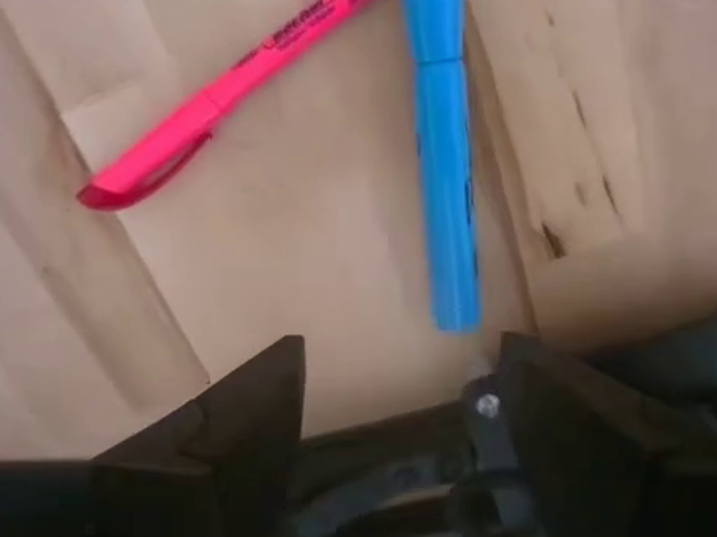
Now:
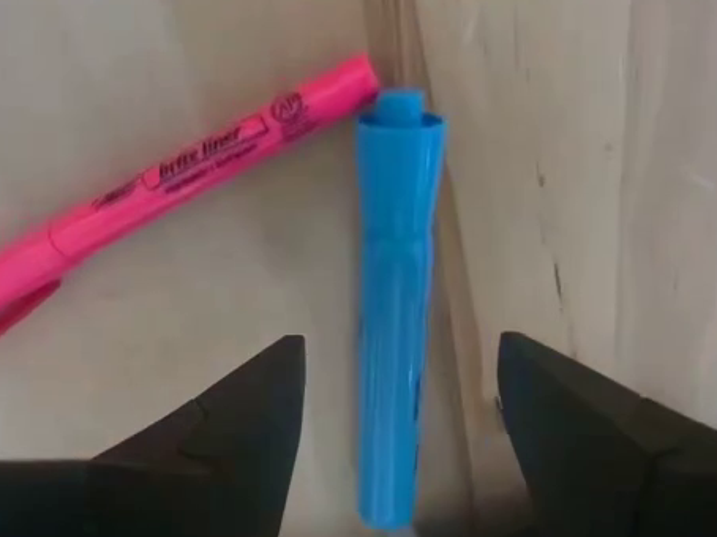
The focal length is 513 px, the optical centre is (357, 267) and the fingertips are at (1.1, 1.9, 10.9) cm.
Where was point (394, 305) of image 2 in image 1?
[440, 117]
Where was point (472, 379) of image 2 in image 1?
[520, 208]
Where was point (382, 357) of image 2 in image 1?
[436, 164]
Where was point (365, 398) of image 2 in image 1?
[428, 206]
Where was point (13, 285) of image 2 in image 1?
[185, 131]
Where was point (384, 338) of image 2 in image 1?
[435, 147]
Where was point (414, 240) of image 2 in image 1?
[449, 63]
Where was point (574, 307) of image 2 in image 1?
[596, 131]
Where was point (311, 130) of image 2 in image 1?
out of view
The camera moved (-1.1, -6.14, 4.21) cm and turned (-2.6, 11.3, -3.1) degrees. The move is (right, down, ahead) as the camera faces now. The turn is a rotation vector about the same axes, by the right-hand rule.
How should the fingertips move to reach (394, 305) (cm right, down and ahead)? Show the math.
In image 1: (440, 117)
Lens distortion: small
Without the rotation = (440, 117) rotated by (2.6, -11.3, 3.1) degrees = (347, 96)
Parallax in y = 96 - 305 = -209 px
Pixels from centre = 96 - 267 = -171 px
Depth = (focal length × move down - pixels from centre × move ahead) / parallax = (513 × (-6.14) - (-171) × 4.21) / (-209) = (-3149.82 - (-719.91)) / (-209) = -2429.91 / (-209) = 11.6 cm
Right of the camera = (x - centre x) × depth / focal length = (394 - 357) × 11.6 / 513 = 0.8 cm
Down from the camera = (y - centre y) × depth / focal length = (305 - 267) × 11.6 / 513 = 0.9 cm
From the fingertips = (right, down, depth) - fingertips = (0.8, 0.9, 11.6) - (1.1, 1.9, 10.9) = (-0.3, -1.0, 0.7) cm
Is that point where the fingertips would close? maybe
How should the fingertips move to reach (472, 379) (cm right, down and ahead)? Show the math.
In image 1: (520, 208)
Lens distortion: small
Without the rotation = (520, 208) rotated by (2.6, -11.3, 3.1) degrees = (418, 193)
Parallax in y = 193 - 379 = -186 px
Pixels from centre = 193 - 267 = -74 px
Depth = (focal length × move down - pixels from centre × move ahead) / parallax = (513 × (-6.14) - (-74) × 4.21) / (-186) = (-3149.82 - (-311.54)) / (-186) = -2838.28 / (-186) = 15.3 cm
Right of the camera = (x - centre x) × depth / focal length = (472 - 357) × 15.3 / 513 = 3.4 cm
Down from the camera = (y - centre y) × depth / focal length = (379 - 267) × 15.3 / 513 = 3.3 cm
From the fingertips = (right, down, depth) - fingertips = (3.4, 3.3, 15.3) - (1.1, 1.9, 10.9) = (2.3, 1.4, 4.4) cm
Is that point where the fingertips would close? no
